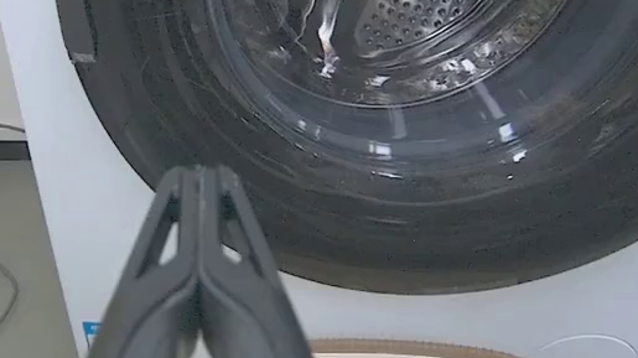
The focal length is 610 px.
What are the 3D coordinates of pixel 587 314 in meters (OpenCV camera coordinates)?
(0.238, 0.121, 0.596)

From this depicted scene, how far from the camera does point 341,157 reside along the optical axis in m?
0.505

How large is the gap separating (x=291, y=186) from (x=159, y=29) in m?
0.159

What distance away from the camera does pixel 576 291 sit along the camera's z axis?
579 millimetres

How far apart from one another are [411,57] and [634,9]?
153 mm

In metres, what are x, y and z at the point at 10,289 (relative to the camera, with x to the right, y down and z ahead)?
(-0.442, 0.162, 0.817)

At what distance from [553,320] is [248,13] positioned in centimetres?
39.5

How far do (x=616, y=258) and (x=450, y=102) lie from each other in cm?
19.9

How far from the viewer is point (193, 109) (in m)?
0.442

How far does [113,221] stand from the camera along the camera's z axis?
51.2 cm

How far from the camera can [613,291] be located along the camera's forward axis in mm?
583

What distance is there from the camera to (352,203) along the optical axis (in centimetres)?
49.1

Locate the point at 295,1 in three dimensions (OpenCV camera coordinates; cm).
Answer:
(-1.9, -13.4, 45.8)

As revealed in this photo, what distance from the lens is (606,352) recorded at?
2.061 ft

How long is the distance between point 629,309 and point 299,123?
13.69 inches

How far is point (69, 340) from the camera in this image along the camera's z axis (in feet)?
2.452

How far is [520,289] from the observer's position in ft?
1.876

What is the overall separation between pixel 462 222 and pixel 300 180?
0.130m
